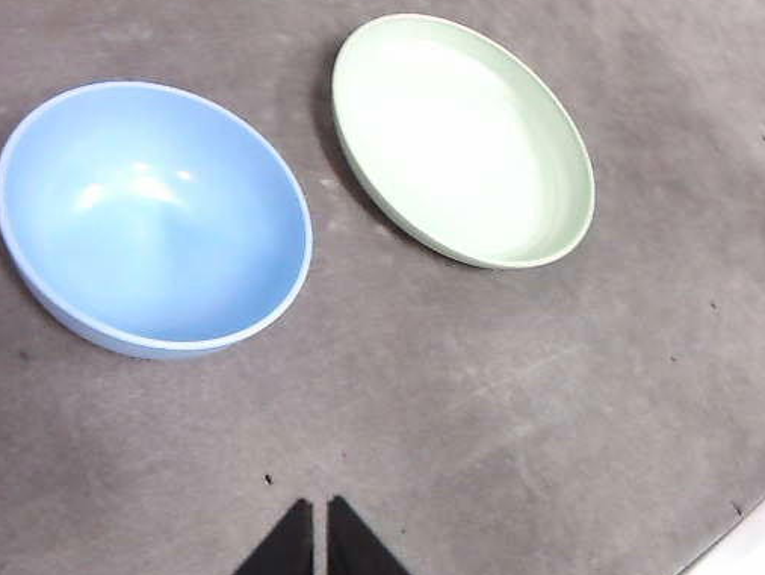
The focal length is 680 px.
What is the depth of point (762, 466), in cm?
47.8
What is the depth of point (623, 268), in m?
0.51
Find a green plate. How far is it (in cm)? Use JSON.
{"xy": [458, 141], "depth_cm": 48.1}
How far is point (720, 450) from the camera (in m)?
0.47
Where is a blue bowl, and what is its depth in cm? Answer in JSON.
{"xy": [153, 220], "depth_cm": 34.8}
